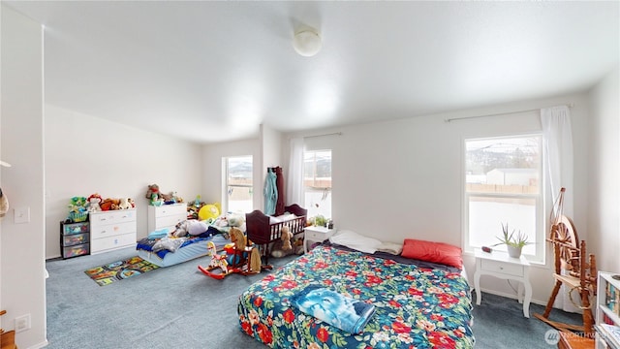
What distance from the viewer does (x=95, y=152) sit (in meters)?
4.25

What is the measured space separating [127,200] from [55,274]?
5.51ft

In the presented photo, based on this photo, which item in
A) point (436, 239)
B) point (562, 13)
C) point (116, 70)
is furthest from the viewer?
point (436, 239)

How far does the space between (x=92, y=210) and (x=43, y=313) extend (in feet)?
9.41

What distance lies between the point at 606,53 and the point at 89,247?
7142 mm

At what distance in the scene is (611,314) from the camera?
1.43 m

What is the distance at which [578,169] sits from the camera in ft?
7.48

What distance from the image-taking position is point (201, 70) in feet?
7.55

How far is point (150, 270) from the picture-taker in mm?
3285

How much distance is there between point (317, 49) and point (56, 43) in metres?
2.55

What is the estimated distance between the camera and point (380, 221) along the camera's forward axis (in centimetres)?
345

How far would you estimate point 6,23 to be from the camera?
5.37 feet

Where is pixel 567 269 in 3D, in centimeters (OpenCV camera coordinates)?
(256, 95, 210)

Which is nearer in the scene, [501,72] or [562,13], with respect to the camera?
[562,13]

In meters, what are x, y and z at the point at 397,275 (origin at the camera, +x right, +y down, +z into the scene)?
(0.96, 1.11, 2.31)

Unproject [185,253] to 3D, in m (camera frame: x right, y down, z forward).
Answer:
(-2.18, 1.39, 3.71)

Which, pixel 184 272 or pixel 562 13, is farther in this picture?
pixel 184 272

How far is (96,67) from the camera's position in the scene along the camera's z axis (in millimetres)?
2418

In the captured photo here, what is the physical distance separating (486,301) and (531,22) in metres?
2.80

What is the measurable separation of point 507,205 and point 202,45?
12.7 ft

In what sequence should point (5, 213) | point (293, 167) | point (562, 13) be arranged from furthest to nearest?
point (293, 167), point (5, 213), point (562, 13)

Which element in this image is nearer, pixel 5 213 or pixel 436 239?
pixel 5 213

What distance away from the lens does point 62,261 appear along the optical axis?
3590mm
